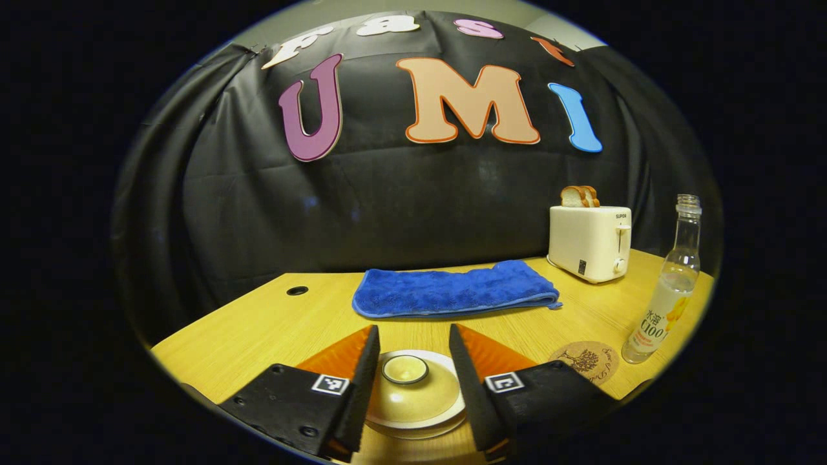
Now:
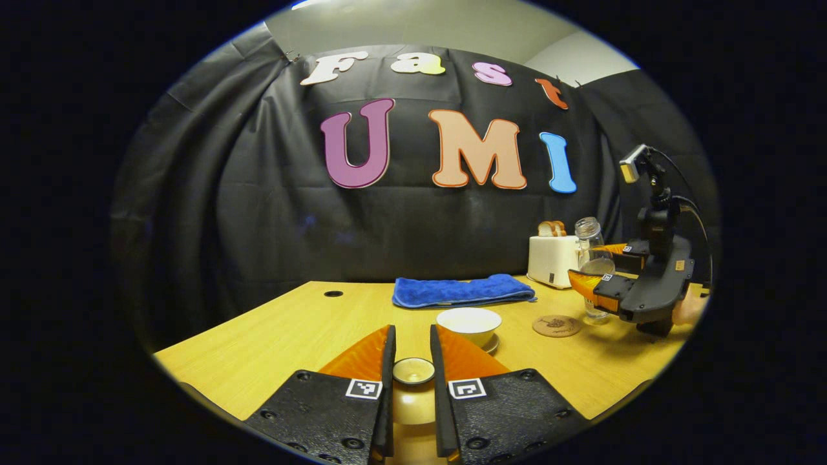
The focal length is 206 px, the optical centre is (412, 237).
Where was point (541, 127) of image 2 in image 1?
[548, 78]
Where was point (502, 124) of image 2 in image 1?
[498, 70]
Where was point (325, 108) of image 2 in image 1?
[283, 83]
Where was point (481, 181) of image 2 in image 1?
[476, 133]
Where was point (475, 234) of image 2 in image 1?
[475, 204]
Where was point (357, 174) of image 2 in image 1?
[314, 143]
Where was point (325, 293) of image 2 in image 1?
[289, 291]
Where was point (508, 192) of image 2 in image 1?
[515, 148]
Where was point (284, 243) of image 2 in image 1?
[252, 233]
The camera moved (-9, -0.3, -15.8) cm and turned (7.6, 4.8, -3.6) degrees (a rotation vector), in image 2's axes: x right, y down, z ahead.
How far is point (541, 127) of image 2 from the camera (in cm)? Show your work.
Match in image 1: (548, 78)
Lens distortion: too large to triangulate
Depth by eye: about 60.2 cm
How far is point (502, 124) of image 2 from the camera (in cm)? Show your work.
Match in image 1: (498, 70)
Lens distortion: too large to triangulate
Depth by eye: about 59.6 cm
